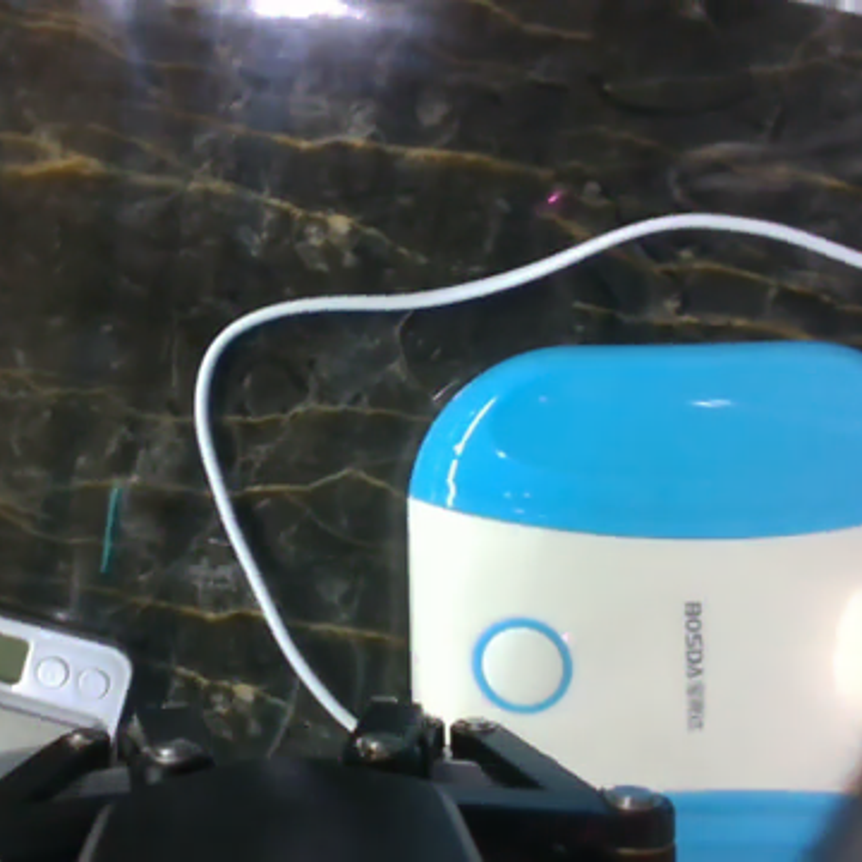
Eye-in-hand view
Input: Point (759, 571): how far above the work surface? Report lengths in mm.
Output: 34
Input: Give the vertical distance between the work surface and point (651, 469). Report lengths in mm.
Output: 28
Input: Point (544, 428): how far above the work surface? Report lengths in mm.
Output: 22
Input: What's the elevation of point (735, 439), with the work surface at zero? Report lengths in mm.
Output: 28
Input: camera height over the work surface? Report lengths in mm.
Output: 324
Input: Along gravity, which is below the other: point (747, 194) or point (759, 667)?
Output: point (747, 194)
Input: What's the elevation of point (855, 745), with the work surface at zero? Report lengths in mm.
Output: 35
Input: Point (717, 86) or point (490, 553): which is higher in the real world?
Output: point (490, 553)
